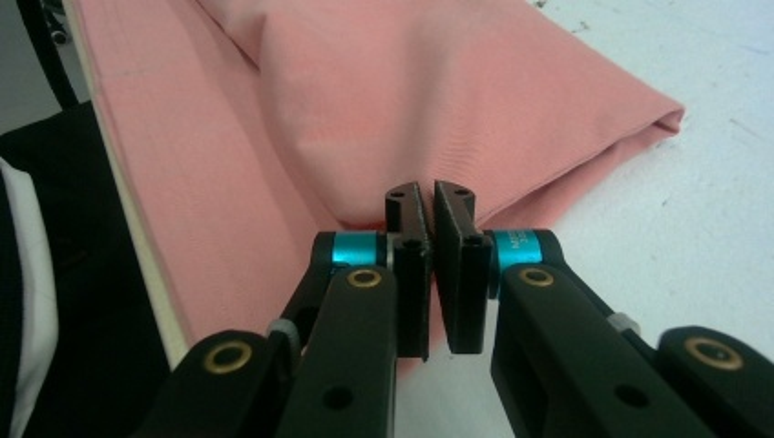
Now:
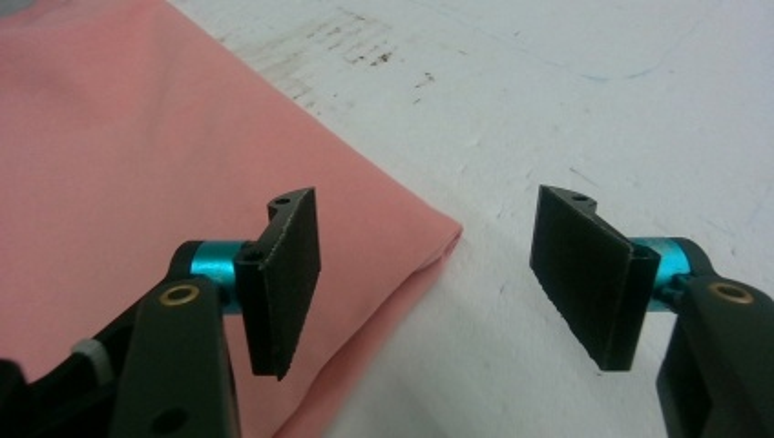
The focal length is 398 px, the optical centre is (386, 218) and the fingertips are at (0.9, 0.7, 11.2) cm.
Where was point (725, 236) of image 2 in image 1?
out of view
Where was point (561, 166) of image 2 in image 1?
[720, 116]
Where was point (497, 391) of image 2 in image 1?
[664, 279]
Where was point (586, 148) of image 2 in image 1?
[747, 105]
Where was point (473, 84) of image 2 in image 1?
[629, 38]
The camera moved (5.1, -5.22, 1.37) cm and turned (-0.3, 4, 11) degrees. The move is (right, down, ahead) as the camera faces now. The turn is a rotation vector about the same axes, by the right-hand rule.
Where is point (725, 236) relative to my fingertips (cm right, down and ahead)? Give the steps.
Same point in image 1: out of view, so can't triangulate
Depth ~ 15.3 cm
Right of the camera ~ 13.2 cm
Down from the camera ~ 0.7 cm
From the fingertips = (right, down, depth) - fingertips = (13.2, 0.7, 15.3) - (0.9, 0.7, 11.2) = (12.3, 0.0, 4.1) cm
Between the fingers? no
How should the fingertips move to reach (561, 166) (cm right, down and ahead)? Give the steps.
Same point in image 1: (720, 116)
Lens distortion: small
Without the rotation = (720, 116) rotated by (0.3, -4, -11) degrees = (652, 63)
Shift in y = 63 - 166 = -103 px
Pixels from centre = 63 - 218 = -155 px
Depth = (focal length * move down - pixels from centre * move ahead) / shift = (398 * (-5.22) - (-155) * 1.37) / (-103) = (-2077.56 - (-212.35)) / (-103) = -1865.21 / (-103) = 18.1 cm
Right of the camera = (x - centre x) * depth / focal length = (561 - 386) * 18.1 / 398 = 8.0 cm
Down from the camera = (y - centre y) * depth / focal length = (166 - 218) * 18.1 / 398 = -2.4 cm
From the fingertips = (right, down, depth) - fingertips = (8.0, -2.4, 18.1) - (0.9, 0.7, 11.2) = (7.1, -3.1, 6.9) cm
Between the fingers? no
